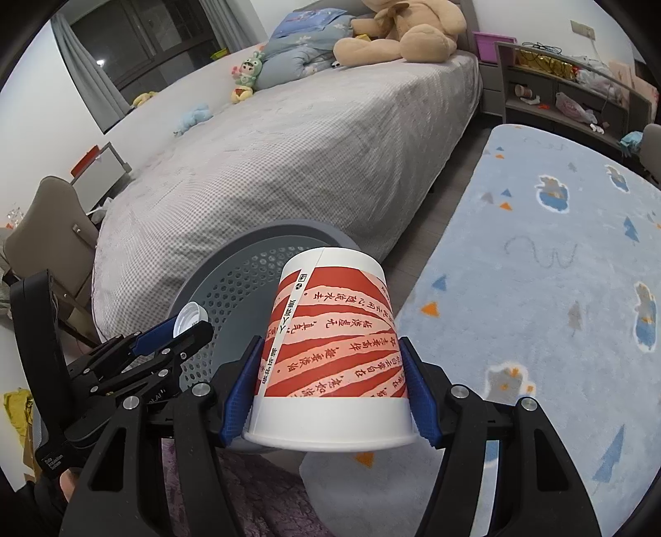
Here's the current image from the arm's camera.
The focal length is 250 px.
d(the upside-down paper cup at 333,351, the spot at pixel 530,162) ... 42.2 centimeters.
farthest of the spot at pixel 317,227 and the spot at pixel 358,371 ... The spot at pixel 317,227.
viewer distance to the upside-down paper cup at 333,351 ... 8.1 centimeters.
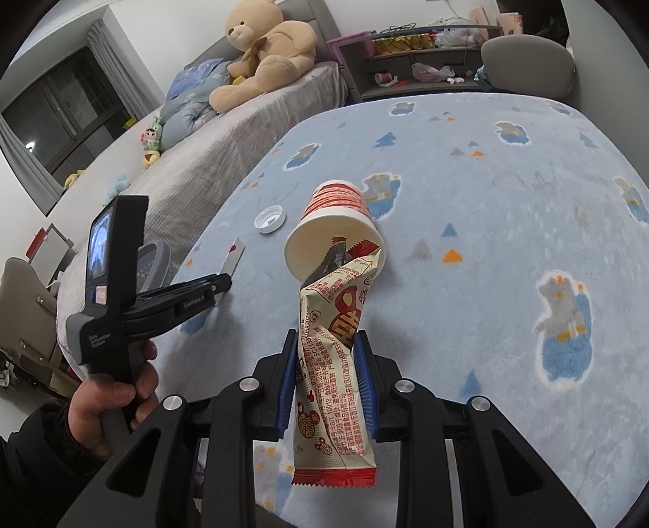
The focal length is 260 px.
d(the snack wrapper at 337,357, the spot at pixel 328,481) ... 5.5 centimeters.
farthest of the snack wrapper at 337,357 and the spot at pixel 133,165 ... The spot at pixel 133,165.
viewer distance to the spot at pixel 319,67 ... 116.7 centimeters.
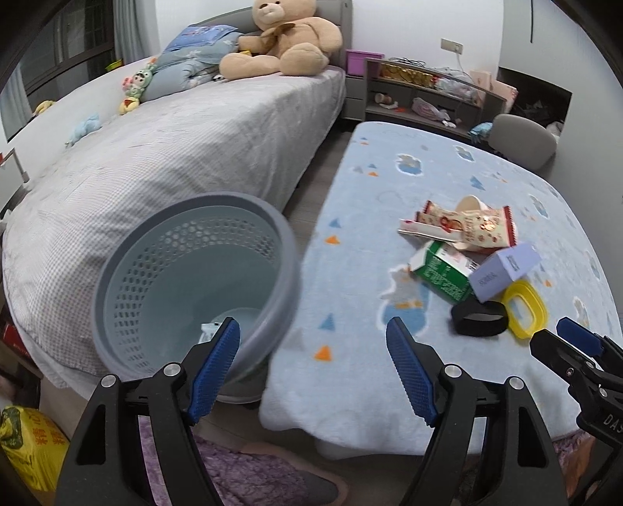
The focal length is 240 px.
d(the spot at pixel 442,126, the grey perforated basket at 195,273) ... 136.1 centimeters.
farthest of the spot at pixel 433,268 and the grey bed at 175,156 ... The grey bed at 175,156.
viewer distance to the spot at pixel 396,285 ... 23.8 centimeters.
